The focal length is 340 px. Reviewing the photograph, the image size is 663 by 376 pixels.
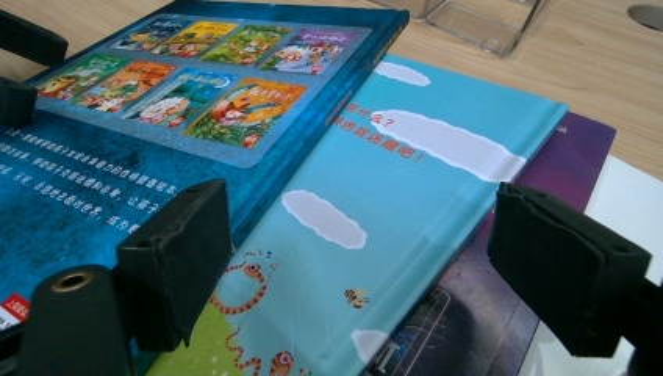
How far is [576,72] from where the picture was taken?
264 mm

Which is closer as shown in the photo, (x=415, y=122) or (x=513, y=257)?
(x=513, y=257)

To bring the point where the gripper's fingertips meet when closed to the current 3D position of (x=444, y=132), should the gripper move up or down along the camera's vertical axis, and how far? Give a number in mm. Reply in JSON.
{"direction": "up", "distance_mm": 31}

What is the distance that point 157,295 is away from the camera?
0.063m

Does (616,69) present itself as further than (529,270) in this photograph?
Yes

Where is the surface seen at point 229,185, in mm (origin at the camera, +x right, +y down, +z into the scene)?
(-40, -1, 134)

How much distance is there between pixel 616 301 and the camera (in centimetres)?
6.3

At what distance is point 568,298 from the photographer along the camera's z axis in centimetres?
6.9

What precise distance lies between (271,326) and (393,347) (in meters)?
0.039

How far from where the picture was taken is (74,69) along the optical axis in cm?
22.4

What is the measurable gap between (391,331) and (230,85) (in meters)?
0.151

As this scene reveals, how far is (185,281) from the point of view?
0.229 ft

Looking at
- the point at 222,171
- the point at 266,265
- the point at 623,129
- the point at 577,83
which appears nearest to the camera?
the point at 266,265

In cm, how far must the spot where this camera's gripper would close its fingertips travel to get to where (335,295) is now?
2.9

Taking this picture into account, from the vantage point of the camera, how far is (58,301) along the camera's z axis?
0.054m

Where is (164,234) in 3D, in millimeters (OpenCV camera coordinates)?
(-32, 9, 66)

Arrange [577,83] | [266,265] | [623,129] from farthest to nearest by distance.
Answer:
[577,83]
[623,129]
[266,265]

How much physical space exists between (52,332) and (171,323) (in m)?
0.020

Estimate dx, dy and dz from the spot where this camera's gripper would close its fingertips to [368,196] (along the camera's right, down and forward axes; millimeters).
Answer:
(6, -3, 18)

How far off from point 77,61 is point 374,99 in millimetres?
210

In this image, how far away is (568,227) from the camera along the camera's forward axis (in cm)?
7.0

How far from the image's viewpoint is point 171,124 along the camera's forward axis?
16.8cm

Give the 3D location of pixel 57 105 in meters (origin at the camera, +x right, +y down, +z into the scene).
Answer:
(-0.157, -0.047, 0.194)

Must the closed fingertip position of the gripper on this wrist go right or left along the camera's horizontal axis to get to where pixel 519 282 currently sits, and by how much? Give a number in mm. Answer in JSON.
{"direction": "right", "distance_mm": 38}

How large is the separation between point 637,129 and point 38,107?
378 millimetres

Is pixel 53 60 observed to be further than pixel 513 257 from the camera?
Yes
